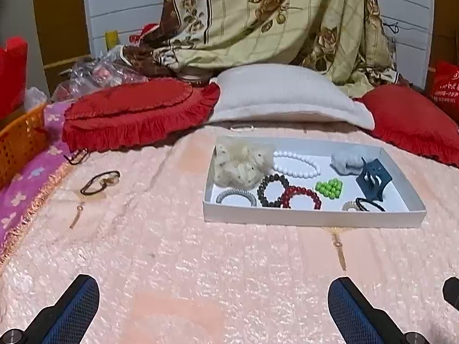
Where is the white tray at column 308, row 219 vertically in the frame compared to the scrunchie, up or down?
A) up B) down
B) down

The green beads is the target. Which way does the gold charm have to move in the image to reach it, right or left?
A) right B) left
A) right

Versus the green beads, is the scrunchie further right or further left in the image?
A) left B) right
A) left

